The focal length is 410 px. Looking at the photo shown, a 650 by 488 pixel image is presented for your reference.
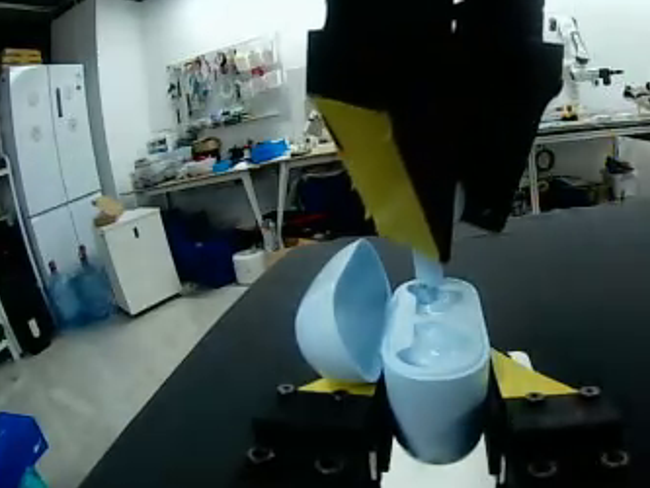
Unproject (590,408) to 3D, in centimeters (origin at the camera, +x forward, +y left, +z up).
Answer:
(7.0, -5.3, -3.8)

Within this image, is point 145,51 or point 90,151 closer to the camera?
point 90,151

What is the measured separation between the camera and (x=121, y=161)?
326.9 cm

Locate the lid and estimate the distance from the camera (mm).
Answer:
[342, 311], 97 mm

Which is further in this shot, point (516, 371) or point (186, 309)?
point (186, 309)

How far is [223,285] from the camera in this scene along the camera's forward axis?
2784mm

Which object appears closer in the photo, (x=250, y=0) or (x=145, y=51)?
(x=250, y=0)

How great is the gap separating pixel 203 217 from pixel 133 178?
0.710m

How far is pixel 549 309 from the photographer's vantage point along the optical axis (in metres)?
0.344

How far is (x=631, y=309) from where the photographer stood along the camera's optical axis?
0.974ft

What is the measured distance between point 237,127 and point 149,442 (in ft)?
10.637

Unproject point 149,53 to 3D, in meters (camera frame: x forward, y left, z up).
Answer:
(3.434, 1.814, 1.702)

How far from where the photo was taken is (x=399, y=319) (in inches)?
4.13

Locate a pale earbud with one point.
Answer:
[426,274]

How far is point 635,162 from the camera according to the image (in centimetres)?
226.5

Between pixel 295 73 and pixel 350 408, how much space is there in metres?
3.250

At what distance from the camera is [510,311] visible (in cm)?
36.4

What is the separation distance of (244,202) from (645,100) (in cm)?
287.8

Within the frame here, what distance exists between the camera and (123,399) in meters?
1.696

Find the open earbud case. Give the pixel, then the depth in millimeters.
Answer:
[440, 348], 93 millimeters
